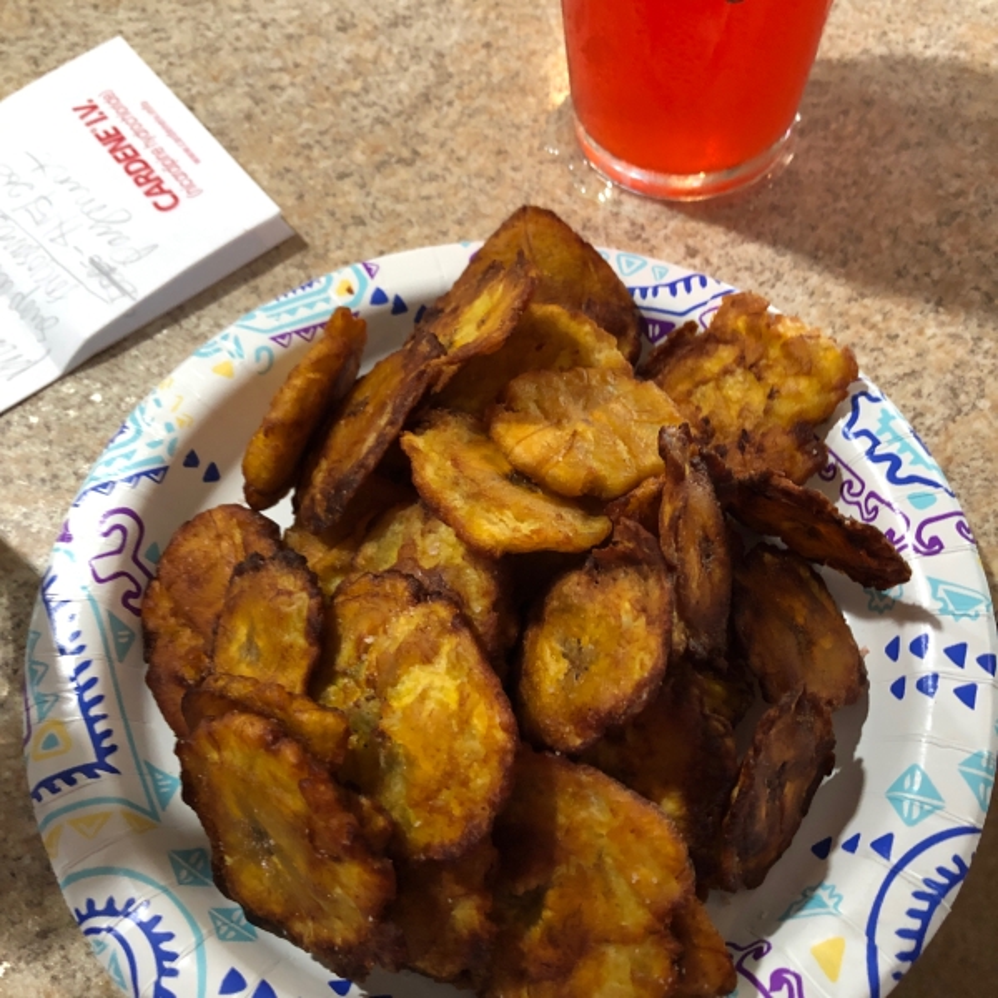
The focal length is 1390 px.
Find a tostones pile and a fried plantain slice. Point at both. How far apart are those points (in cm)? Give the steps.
Tostones pile: at (516, 634), depth ≈ 35.1 cm
Fried plantain slice: at (416, 714), depth ≈ 32.7 cm
Gap across the image ≈ 2.9 cm
Depth gap = 35.1 − 32.7 = 2.4 cm
Distance = √(gap across the image² + depth gap²) = √(2.9² + 2.4²) = 3.8 cm
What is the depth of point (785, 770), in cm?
32.8
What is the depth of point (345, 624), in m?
0.342
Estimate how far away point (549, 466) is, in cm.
34.7
